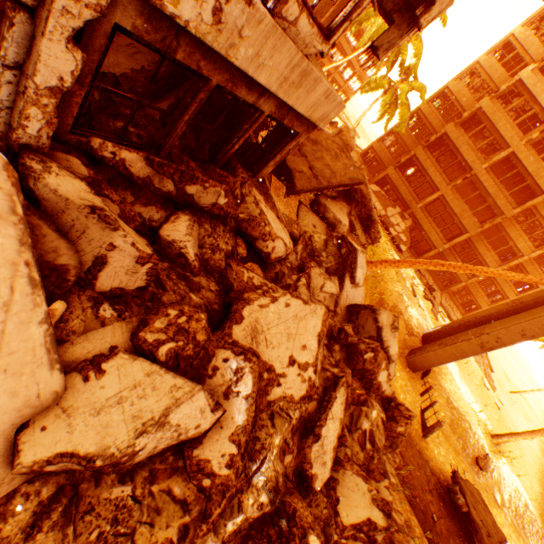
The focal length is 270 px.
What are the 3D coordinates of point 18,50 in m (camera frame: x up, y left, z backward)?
(2.06, 2.36, -2.53)

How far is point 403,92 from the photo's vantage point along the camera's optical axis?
19.5m

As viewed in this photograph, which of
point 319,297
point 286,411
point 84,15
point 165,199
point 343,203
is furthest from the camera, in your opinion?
point 343,203

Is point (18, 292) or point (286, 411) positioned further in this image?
point (286, 411)

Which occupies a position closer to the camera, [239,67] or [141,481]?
[141,481]

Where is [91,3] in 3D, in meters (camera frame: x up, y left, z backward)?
(2.33, 1.57, -2.36)

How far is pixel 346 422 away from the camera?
5199mm

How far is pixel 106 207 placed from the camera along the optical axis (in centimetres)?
344

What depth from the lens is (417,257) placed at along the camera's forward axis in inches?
1141

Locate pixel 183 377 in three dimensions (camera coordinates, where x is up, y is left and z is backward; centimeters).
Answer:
(-128, 108, -330)

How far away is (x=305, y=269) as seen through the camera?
734 centimetres

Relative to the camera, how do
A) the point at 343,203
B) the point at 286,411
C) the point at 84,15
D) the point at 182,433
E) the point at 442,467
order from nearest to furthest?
the point at 84,15
the point at 182,433
the point at 286,411
the point at 343,203
the point at 442,467

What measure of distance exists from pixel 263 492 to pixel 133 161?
504 cm

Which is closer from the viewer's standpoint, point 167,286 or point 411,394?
point 167,286

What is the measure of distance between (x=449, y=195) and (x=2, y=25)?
3171cm

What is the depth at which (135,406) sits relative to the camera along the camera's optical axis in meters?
2.94

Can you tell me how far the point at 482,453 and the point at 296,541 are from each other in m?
21.4

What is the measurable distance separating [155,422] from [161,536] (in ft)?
4.16

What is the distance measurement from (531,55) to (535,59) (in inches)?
20.9

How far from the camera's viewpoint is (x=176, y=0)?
2.71 metres

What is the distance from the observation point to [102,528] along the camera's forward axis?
9.37 feet

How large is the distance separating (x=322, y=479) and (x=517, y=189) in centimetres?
3090

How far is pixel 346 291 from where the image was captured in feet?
26.1
